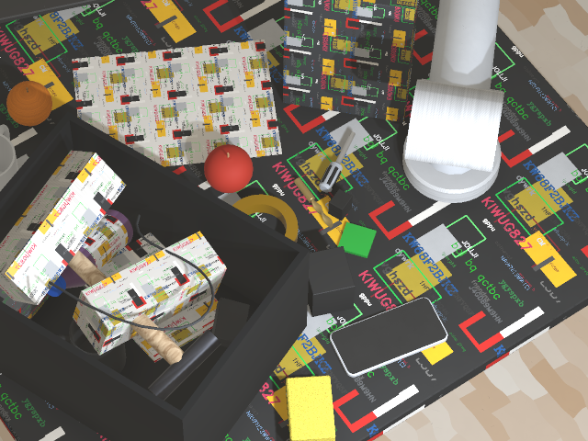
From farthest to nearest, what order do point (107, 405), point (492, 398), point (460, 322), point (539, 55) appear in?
point (539, 55) > point (492, 398) > point (460, 322) > point (107, 405)

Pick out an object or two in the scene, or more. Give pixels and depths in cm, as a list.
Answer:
- box [149, 291]: 293.0 cm

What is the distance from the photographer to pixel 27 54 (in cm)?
334.9

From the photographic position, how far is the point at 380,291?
3.15 metres

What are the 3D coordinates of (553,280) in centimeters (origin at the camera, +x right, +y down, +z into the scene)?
(37.5, 8.7, 316.2)

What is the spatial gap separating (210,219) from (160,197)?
0.291 ft

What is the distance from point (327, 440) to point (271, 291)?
9.64 inches

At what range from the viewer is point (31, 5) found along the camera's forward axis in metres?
3.38

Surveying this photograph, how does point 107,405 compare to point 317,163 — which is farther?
point 317,163

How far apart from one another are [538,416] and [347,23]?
0.97m

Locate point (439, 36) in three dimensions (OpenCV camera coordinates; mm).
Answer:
(203, -257, 3049)

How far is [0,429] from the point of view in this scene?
373.8 cm

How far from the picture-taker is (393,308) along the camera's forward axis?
3128 millimetres

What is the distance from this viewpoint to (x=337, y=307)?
3.12 meters

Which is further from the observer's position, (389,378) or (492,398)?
(492,398)

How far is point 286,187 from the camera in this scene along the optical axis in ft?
10.62

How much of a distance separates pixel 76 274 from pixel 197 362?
0.23m

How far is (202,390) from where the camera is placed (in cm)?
282.2
